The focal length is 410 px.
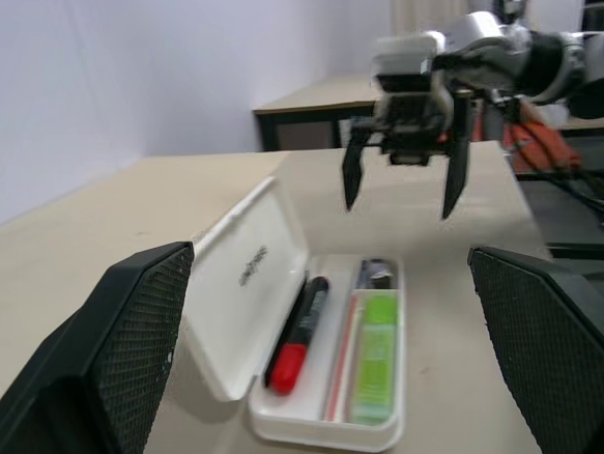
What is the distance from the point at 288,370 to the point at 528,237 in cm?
30.3

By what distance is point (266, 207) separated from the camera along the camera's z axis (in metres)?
0.307

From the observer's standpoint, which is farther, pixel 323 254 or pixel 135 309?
pixel 323 254

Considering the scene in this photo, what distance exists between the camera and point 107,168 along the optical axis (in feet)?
2.649

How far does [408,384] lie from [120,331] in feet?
0.759

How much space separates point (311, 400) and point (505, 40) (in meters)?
0.323

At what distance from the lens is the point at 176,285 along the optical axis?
9.0cm

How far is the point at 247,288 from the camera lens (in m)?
0.259

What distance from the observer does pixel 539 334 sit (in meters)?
0.073

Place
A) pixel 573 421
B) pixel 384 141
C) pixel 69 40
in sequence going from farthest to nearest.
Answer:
pixel 69 40 → pixel 384 141 → pixel 573 421

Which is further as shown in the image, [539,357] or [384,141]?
[384,141]

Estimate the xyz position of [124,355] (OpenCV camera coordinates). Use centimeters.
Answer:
(-2.9, 2.1, 6.5)

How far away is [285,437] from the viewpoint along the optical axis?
0.223 m

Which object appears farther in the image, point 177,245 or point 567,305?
point 177,245

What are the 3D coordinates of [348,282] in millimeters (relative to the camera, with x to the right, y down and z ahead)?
(42, 50, 370)

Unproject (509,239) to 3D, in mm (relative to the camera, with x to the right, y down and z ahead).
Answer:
(214, 13, 419)

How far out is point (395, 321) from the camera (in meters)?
0.302

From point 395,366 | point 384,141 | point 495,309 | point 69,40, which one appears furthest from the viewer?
point 69,40

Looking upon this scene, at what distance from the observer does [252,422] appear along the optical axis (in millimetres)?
235

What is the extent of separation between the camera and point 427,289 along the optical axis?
1.172 feet

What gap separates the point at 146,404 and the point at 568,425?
7.2 centimetres

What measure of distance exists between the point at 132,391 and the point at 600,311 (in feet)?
0.254

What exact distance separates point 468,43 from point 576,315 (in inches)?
12.88
